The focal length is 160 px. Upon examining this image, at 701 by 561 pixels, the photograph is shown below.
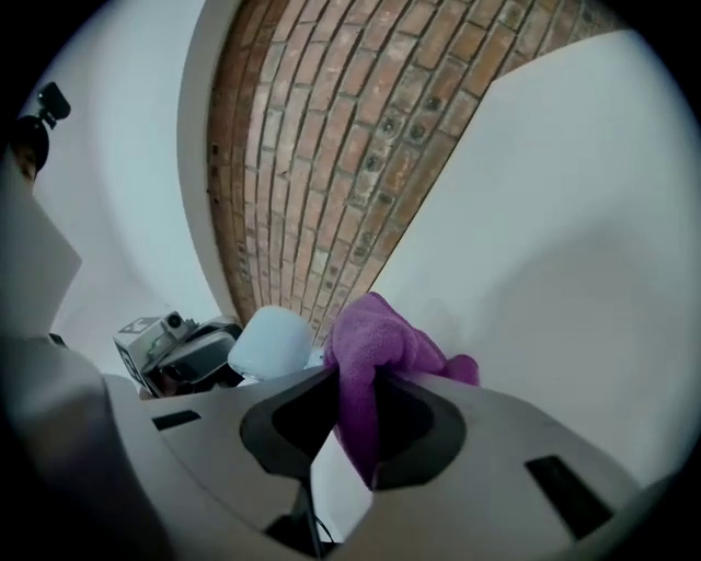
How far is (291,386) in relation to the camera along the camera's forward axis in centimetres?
7.1

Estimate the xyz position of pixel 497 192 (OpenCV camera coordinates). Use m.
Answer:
(0.163, -0.104, 0.138)

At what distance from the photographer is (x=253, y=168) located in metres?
0.39

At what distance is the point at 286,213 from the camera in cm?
47.6

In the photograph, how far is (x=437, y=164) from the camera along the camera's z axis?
1.009 ft

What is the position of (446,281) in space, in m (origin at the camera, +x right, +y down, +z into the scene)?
(0.121, -0.003, 0.201)

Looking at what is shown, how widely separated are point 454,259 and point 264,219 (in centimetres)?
56.9

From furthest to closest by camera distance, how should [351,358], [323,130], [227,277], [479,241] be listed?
1. [227,277]
2. [323,130]
3. [479,241]
4. [351,358]

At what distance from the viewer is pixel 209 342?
10.9 cm

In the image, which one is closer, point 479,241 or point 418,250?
point 479,241

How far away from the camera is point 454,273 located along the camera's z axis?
190 mm

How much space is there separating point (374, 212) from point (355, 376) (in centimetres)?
41.6

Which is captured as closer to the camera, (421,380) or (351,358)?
(421,380)

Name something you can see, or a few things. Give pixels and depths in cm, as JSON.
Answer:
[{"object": "cloth", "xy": [372, 334], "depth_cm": 9.8}, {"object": "rounded fan", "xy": [268, 342], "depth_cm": 10.4}]

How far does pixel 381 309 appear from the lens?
0.388 ft

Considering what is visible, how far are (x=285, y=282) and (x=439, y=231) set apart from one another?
629 mm

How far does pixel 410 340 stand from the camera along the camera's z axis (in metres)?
0.10

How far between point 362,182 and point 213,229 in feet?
2.19
